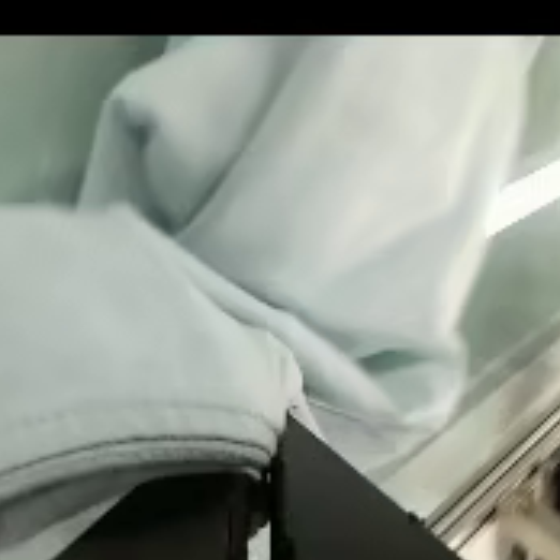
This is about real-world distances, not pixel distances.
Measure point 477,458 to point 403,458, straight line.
9.0 cm
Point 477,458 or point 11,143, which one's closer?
point 11,143
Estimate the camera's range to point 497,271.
42.4 cm
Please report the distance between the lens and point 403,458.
39.5 cm
